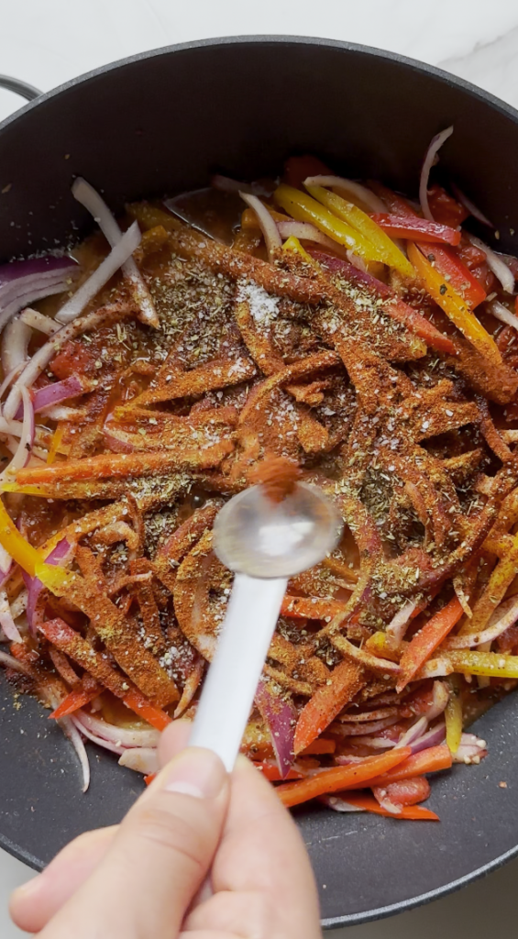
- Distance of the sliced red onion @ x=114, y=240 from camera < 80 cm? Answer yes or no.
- Yes.
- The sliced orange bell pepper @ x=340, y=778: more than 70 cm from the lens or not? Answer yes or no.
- No.
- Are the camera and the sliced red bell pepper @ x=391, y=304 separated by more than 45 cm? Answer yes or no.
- No.
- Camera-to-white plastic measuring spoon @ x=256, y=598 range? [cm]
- About 25.7 cm from the camera.
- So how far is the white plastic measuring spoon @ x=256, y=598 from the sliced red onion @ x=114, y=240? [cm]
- approx 16.6 cm
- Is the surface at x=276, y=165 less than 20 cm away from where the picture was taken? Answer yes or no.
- No.
